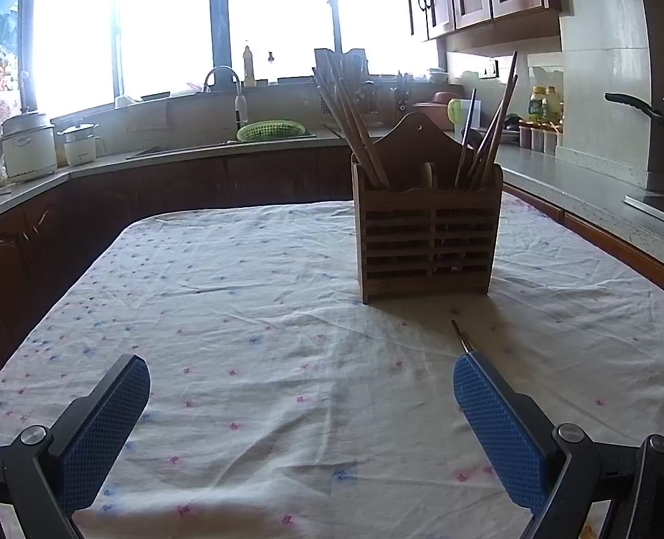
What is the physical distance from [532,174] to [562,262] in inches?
13.87

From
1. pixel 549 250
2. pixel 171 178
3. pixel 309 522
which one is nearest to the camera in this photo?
pixel 309 522

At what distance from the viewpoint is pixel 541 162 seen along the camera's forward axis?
0.847 meters

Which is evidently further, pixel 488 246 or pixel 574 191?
pixel 574 191

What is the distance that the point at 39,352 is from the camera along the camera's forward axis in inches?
11.25

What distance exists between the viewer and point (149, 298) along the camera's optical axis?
1.294ft

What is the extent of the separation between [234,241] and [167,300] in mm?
181

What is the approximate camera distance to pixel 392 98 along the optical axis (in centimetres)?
169.7

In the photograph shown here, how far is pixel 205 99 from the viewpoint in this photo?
1.681 meters

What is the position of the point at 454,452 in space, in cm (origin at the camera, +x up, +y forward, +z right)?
(-11.7, 20.7, 8.0)

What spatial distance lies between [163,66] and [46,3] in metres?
1.066

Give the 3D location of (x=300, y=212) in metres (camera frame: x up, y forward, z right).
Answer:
(0.102, 0.656, -0.057)

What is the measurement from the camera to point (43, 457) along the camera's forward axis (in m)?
0.051

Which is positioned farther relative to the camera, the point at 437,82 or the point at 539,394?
the point at 437,82

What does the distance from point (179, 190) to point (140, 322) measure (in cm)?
115.7

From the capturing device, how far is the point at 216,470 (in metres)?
0.196

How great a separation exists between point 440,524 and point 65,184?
166.6 centimetres

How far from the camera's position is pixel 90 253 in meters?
1.397

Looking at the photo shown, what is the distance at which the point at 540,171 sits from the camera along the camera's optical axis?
0.740 meters

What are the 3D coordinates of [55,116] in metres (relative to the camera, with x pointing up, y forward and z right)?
(0.960, 1.709, -1.741)

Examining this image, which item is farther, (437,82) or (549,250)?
(437,82)

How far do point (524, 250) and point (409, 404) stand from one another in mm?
340

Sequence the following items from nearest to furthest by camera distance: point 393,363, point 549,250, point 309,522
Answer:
point 309,522
point 393,363
point 549,250
